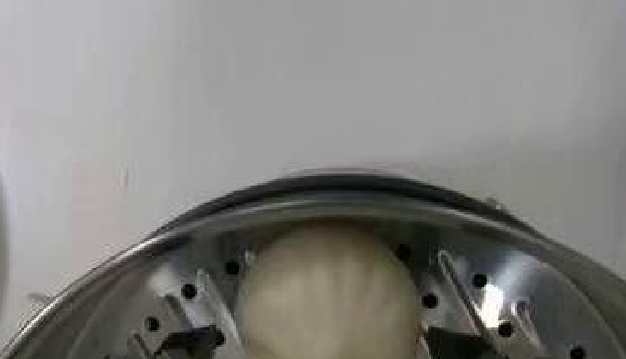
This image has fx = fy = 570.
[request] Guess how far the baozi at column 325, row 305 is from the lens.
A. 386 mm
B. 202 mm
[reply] B. 202 mm
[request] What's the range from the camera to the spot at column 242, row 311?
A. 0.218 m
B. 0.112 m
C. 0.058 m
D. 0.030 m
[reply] A. 0.218 m
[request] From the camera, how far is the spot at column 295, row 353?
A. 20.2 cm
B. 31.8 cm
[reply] A. 20.2 cm
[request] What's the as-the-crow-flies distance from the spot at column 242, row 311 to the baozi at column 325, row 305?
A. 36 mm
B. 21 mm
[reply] A. 36 mm
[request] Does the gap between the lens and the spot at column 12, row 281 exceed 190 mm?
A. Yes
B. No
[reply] A. Yes
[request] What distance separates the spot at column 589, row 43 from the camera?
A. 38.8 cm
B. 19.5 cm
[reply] A. 38.8 cm
